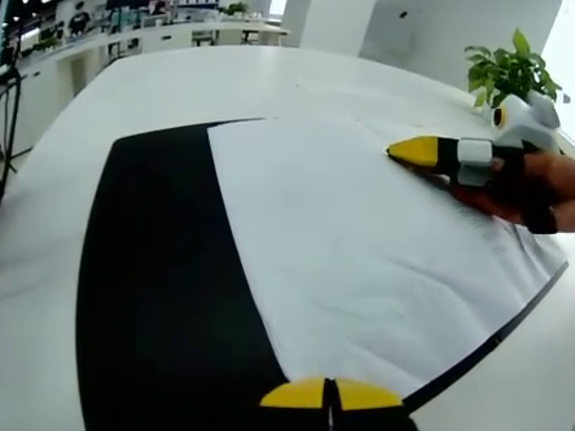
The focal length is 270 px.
### Of the two, the spot at (311, 108) and the spot at (165, 286), which one is farther back?
the spot at (311, 108)

### From the viewpoint of this shot, is the spot at (411, 373) under 0.064 meters away?
no

### Depth to the spot at (316, 404), please. Measure in metres.
approx. 0.079 meters

### how far apart the spot at (411, 373) and the spot at (311, 108)
Measure in metres.
approx. 0.355 meters

### From where the camera sits, does the spot at (535, 289) lie nearer than the spot at (200, 64)?
yes

